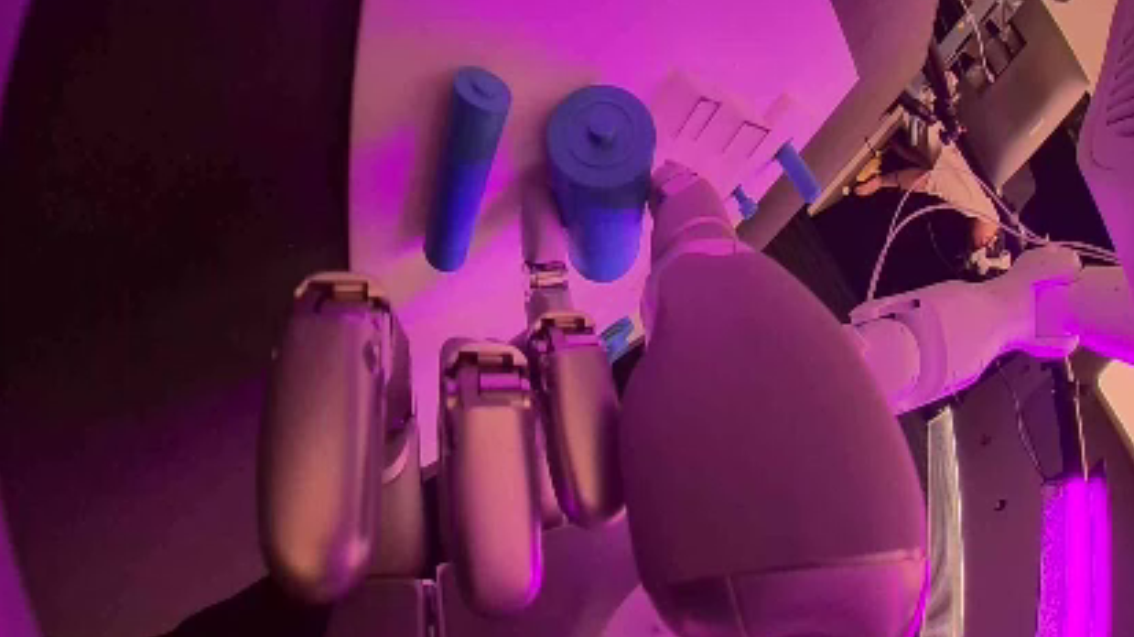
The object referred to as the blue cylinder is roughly 49 mm long.
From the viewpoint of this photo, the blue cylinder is 81 mm away.
